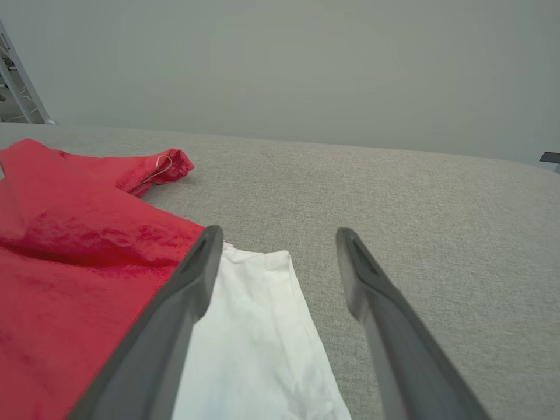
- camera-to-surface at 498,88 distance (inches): 18.3
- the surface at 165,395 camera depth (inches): 2.3
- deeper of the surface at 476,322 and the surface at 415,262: surface at 415,262
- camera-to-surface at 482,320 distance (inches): 7.5
